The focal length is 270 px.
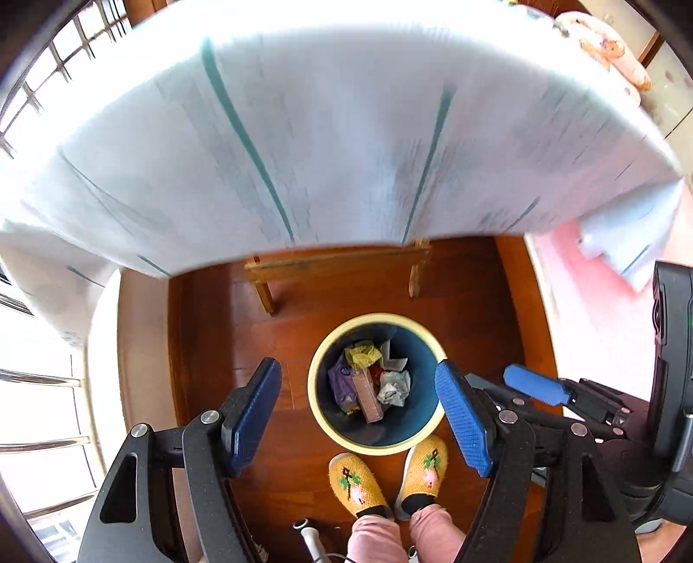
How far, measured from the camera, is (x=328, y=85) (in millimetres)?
76

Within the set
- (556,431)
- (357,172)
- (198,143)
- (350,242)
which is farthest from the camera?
(350,242)

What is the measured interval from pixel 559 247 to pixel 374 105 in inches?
18.27

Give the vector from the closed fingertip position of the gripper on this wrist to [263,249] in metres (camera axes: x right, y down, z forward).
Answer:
(-0.077, -0.074, 0.073)

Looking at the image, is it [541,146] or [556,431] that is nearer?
[556,431]

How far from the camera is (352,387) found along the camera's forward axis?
57.1cm

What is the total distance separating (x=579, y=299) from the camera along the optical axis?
0.351m

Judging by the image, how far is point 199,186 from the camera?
0.373 ft

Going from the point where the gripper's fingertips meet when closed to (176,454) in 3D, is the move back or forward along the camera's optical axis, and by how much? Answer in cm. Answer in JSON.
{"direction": "back", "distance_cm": 7.2}

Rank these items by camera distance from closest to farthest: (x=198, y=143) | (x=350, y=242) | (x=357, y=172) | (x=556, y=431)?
(x=556, y=431) < (x=198, y=143) < (x=357, y=172) < (x=350, y=242)

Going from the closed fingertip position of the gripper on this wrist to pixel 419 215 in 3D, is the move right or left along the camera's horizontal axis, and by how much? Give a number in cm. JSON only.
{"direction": "right", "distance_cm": 4.4}

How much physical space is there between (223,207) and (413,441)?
439 mm

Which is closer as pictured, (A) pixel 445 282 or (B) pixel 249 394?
(B) pixel 249 394

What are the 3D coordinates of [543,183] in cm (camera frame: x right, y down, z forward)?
(12.9, -8.0, 14.1)

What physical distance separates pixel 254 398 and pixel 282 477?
2.302 ft

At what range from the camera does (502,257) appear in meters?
0.617

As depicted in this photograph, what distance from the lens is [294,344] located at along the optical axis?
2.249 feet

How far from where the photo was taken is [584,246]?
257 millimetres

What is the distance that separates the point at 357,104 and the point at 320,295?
2.128 feet

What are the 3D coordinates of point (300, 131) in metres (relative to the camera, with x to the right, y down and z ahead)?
(-0.025, -0.072, 0.097)

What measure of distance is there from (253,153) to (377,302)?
2.092 ft

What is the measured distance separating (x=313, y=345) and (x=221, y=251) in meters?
0.524

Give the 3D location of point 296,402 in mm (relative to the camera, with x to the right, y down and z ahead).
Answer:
(-164, 277, 648)

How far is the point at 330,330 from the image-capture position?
70.1 cm

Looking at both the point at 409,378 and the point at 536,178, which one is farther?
the point at 409,378

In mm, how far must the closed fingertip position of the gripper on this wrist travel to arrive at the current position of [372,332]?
401

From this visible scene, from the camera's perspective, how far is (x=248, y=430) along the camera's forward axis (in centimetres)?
7.2
